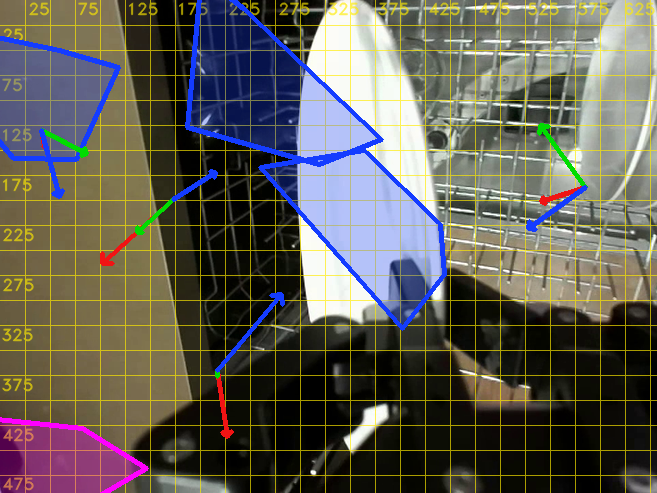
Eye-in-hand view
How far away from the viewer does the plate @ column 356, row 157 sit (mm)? Depth: 211 mm.
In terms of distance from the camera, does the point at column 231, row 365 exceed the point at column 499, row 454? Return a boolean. true
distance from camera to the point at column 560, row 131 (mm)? Roughly 587 mm.
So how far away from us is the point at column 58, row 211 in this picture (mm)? Around 524 mm.
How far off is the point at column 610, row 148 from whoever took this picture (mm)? Looks like 460 mm.
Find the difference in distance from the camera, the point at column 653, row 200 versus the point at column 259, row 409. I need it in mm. About 343 mm further away.
